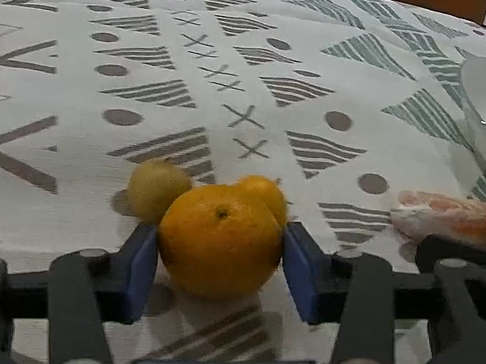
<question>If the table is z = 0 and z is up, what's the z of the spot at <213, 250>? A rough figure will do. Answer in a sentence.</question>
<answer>It's 4 centimetres up.</answer>
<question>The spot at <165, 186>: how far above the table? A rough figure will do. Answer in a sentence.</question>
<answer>Its height is 2 centimetres.</answer>
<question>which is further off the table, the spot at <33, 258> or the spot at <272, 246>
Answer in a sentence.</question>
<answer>The spot at <272, 246> is higher.</answer>
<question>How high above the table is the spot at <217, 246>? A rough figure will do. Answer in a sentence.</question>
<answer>It's 4 centimetres up.</answer>
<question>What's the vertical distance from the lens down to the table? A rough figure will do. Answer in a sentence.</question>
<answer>It's 15 centimetres up.</answer>
